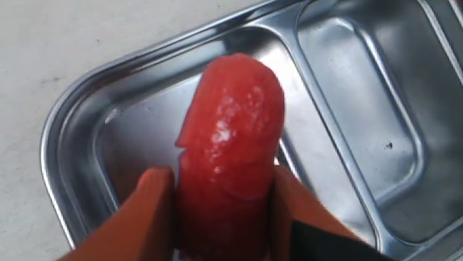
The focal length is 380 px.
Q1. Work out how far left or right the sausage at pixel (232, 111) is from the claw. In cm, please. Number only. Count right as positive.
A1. +0.2

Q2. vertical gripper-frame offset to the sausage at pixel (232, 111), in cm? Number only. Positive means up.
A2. +3.5

